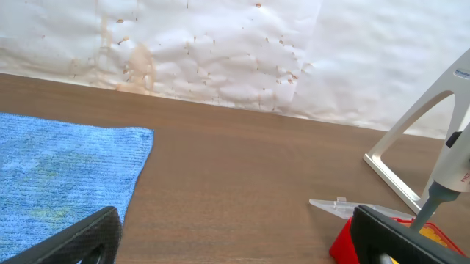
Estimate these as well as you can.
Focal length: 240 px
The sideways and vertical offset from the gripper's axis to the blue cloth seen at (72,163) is 0.237 m to the left and 0.115 m down.
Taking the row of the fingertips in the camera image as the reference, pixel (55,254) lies below it.
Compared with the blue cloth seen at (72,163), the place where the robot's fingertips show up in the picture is lower.
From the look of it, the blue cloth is 0.335 m from the camera.
